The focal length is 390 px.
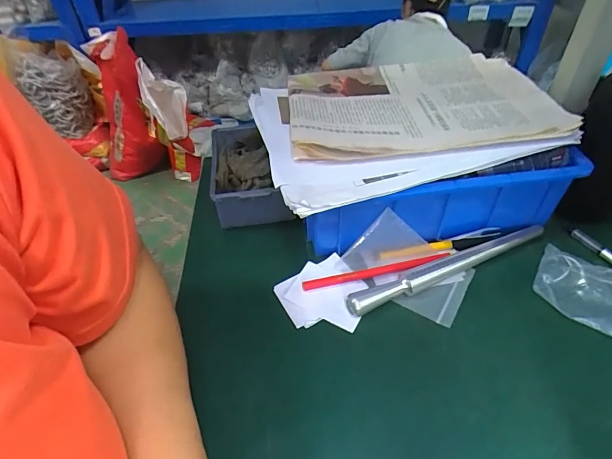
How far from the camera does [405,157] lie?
0.381 m

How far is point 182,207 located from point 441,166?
1.557 m

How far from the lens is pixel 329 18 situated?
6.185 ft

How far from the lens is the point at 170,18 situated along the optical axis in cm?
235.7

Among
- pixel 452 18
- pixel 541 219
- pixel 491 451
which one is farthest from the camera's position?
pixel 452 18

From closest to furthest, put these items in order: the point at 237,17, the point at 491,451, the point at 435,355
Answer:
the point at 491,451
the point at 435,355
the point at 237,17

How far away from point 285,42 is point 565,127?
6.555 feet

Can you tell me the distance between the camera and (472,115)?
40.9 centimetres

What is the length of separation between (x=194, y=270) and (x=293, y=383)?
0.525 feet

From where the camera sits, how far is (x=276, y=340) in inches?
13.85

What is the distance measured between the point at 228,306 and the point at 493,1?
5.094 ft

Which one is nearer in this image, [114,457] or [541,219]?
[114,457]

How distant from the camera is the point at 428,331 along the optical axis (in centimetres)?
35.2

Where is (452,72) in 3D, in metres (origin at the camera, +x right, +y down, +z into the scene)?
(0.181, -0.194, 0.478)

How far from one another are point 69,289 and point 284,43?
2.190m

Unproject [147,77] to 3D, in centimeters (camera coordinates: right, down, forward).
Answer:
(-76.1, -73.1, 186.1)

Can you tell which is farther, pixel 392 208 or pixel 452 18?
pixel 452 18

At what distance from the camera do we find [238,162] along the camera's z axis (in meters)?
0.456

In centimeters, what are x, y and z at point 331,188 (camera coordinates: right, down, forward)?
(2.4, -3.8, 36.0)

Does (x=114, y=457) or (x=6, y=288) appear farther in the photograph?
(x=114, y=457)

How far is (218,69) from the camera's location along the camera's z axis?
2.491 metres

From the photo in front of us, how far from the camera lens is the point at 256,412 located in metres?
0.304

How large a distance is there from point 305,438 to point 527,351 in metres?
0.202
